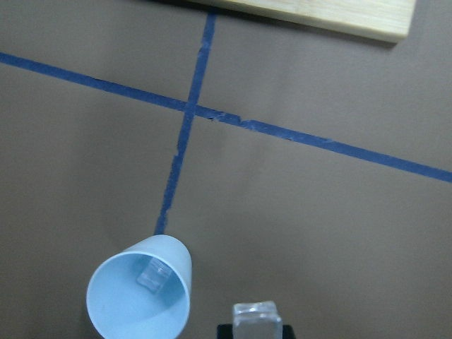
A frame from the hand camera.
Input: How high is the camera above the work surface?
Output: The camera is at 314 millimeters.
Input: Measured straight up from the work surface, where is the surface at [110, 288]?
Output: It's 51 millimeters up.
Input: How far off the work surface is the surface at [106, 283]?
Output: It's 57 millimeters up.
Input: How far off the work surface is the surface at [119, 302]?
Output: It's 47 millimeters up.
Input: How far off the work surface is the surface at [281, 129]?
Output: It's 0 millimeters up.
